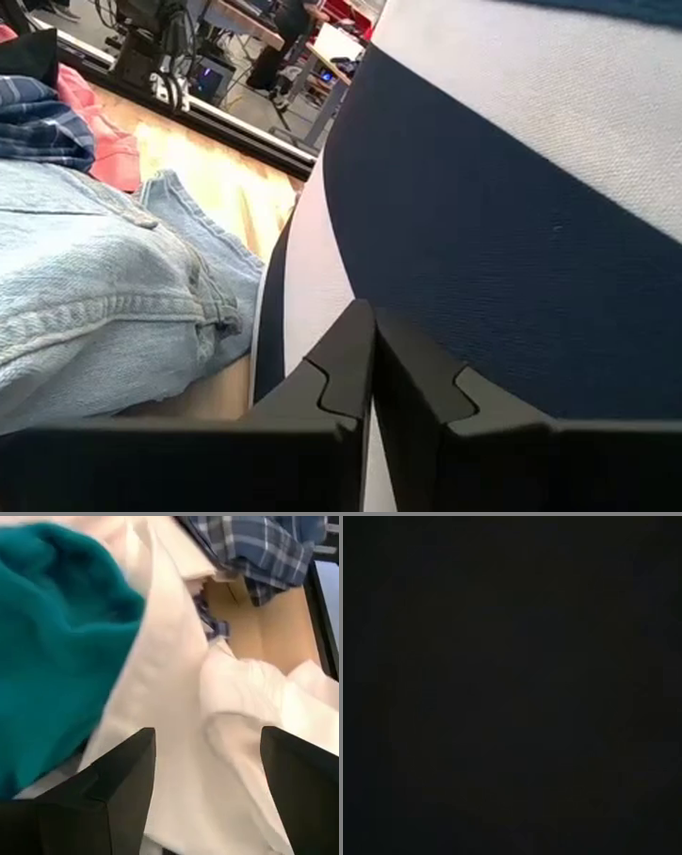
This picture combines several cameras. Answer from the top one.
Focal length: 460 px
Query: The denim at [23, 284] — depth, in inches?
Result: 5.5 inches
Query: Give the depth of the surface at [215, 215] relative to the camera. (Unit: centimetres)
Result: 50.6 centimetres
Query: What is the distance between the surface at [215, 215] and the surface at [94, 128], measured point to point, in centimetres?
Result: 14.6 centimetres
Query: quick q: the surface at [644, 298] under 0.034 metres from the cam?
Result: No
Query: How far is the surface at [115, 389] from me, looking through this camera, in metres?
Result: 0.176 metres
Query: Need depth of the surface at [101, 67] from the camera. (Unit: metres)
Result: 0.619 metres
